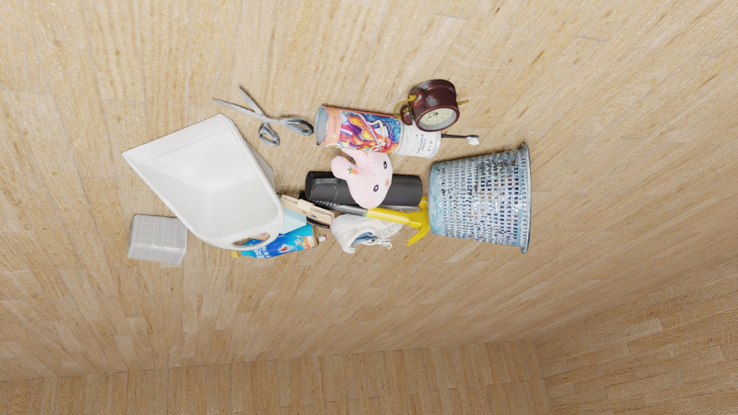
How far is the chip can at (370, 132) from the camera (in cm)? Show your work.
Edge pixels: (314, 125), (441, 139)
True size parallel to the image plane ≈ 22.2 cm
Size in the image = sqrt((441 - 314)^2 + (139 - 125)^2) = 128 px
Focal length ≈ 530 px
Distance = focal length * true size / size in the image = 530 * 22.2 / 128 = 91.9 cm
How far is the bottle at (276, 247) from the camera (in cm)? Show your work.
Edge pixels: (232, 257), (315, 227)
True size parallel to the image plane ≈ 21.8 cm
Size in the image = sqrt((315 - 232)^2 + (257 - 227)^2) = 88 px
Distance = focal length * true size / size in the image = 530 * 21.8 / 88 = 131.3 cm
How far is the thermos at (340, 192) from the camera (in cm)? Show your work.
Edge pixels: (305, 187), (422, 191)
True size parallel to the image plane ≈ 24.5 cm
Size in the image = sqrt((422 - 305)^2 + (191 - 187)^2) = 117 px
Distance = focal length * true size / size in the image = 530 * 24.5 / 117 = 111.0 cm
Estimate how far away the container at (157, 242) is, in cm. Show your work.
Edge pixels: (130, 234), (187, 242)
True size parallel to the image plane ≈ 12.9 cm
Size in the image = sqrt((187 - 130)^2 + (242 - 234)^2) = 58 px
Distance = focal length * true size / size in the image = 530 * 12.9 / 58 = 117.9 cm
